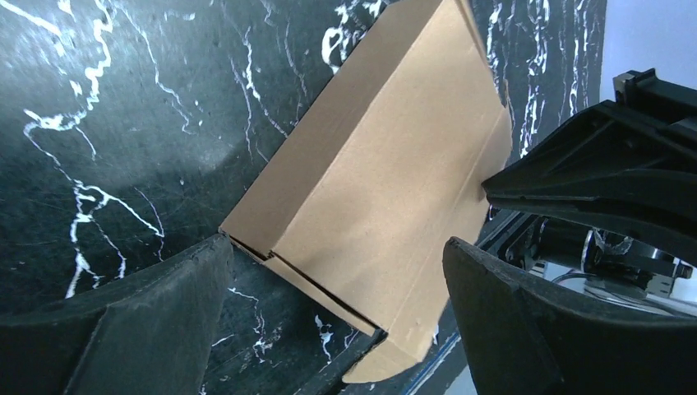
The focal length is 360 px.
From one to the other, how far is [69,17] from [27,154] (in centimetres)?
5.3

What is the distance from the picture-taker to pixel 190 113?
0.541 feet

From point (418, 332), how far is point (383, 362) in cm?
2.9

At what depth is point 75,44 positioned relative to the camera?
13.3 cm

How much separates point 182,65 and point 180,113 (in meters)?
0.021

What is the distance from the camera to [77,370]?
6.3 centimetres

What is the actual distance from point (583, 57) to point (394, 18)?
42.3cm

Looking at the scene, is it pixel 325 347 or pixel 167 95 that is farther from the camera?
pixel 325 347

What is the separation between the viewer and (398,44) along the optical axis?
191 millimetres

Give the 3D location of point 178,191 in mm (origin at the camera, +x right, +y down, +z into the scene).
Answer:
(-77, -5, 168)

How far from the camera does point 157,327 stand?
0.293 feet

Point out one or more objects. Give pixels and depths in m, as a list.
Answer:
- paper box (386, 164): 0.182 m

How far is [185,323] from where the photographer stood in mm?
106

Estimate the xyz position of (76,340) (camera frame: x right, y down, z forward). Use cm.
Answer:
(-4.7, 2.5, 6.2)

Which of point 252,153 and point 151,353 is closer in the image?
point 151,353

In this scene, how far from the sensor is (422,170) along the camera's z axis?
0.657 ft

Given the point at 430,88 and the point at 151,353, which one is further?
the point at 430,88

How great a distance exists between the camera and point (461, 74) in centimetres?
21.3
